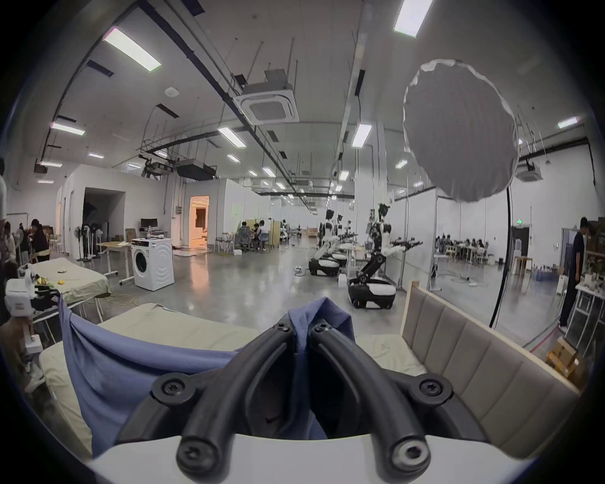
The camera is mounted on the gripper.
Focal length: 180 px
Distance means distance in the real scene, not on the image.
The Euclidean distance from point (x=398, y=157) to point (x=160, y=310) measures 368.6 inches.
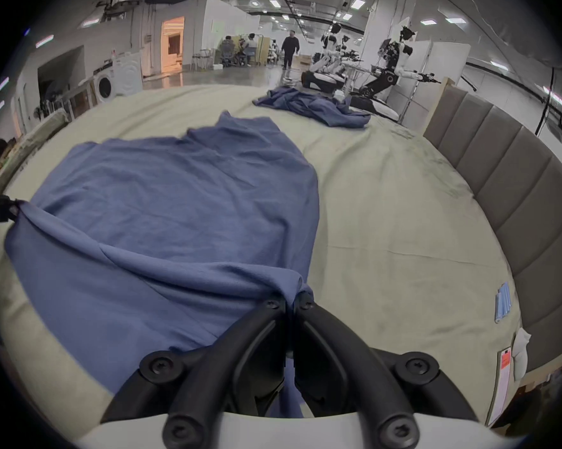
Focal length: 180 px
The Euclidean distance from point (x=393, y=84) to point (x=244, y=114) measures 93.1 inches.
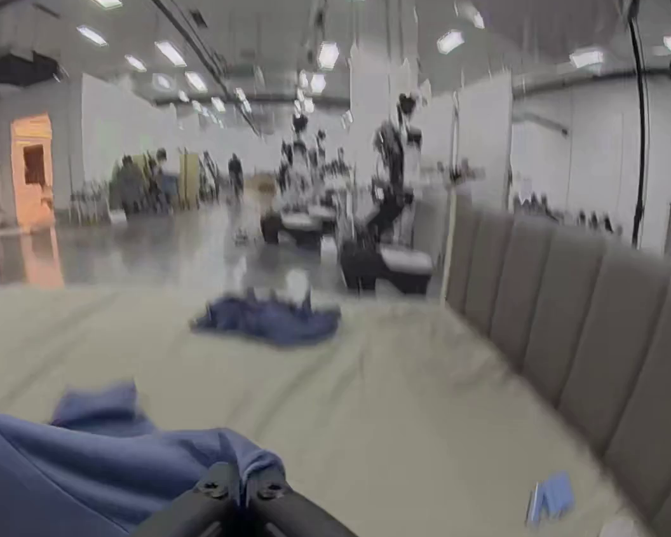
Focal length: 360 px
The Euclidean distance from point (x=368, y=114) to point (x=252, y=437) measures 252.0 inches.
